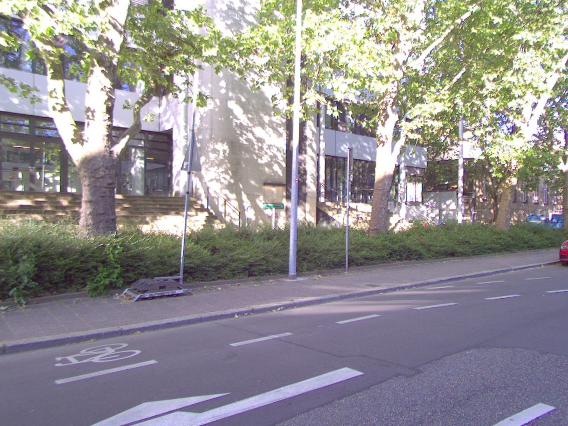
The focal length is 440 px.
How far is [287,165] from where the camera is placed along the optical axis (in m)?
21.2

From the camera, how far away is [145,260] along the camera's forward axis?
835 cm

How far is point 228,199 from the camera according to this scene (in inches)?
756

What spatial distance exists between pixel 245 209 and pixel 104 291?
11.9 meters

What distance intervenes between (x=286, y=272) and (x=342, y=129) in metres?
21.5

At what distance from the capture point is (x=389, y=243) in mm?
13396

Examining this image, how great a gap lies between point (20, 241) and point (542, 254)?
18.4m

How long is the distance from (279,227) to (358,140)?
20514mm

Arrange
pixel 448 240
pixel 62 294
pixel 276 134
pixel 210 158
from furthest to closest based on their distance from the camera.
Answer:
1. pixel 276 134
2. pixel 210 158
3. pixel 448 240
4. pixel 62 294

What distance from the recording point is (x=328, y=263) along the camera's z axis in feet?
38.2

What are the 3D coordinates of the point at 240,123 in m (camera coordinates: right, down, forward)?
(-1.89, -3.78, 19.46)

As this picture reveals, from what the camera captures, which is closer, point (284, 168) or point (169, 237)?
point (169, 237)

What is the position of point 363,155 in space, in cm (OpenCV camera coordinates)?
(574, -395, 3210)

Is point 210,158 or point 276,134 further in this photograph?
point 276,134

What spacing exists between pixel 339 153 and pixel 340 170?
8.30ft

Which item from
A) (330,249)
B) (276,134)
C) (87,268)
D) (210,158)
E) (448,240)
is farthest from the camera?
(276,134)

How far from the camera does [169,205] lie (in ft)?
57.3

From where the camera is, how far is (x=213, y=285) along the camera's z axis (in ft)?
30.3

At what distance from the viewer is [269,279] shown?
10.2m

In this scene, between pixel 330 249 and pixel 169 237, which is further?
pixel 330 249

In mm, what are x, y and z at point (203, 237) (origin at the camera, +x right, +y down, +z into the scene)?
(-1903, 551, 10523)

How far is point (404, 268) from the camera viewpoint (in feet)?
41.4

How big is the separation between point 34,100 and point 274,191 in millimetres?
11385
